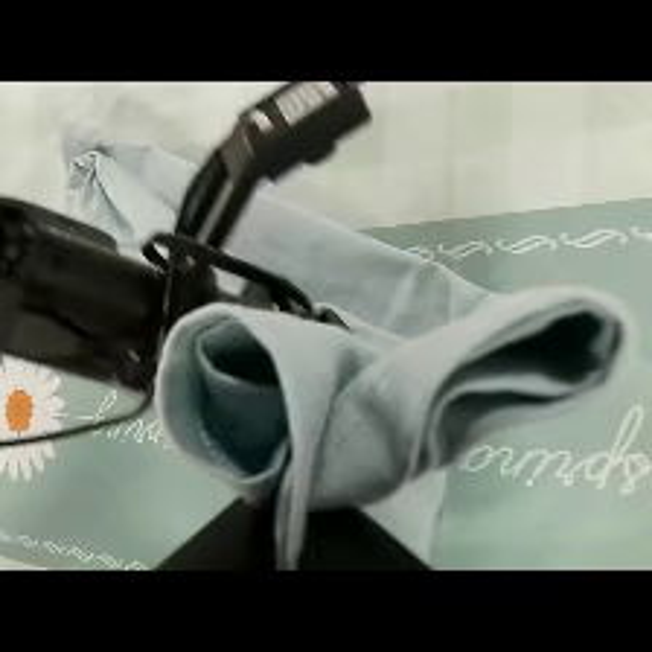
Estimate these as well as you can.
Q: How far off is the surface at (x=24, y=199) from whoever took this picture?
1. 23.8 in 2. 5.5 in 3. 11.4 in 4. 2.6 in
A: 1.
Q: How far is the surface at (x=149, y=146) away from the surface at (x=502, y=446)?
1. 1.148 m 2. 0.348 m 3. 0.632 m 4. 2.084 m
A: 2.
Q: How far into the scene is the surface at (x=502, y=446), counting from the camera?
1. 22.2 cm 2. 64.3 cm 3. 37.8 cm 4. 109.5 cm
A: 3.
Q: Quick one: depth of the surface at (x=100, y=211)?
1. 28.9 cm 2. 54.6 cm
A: 2.
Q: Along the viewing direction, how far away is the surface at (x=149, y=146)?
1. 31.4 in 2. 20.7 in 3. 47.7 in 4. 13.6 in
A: 2.
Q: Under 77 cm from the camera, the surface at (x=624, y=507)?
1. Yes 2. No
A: 1.
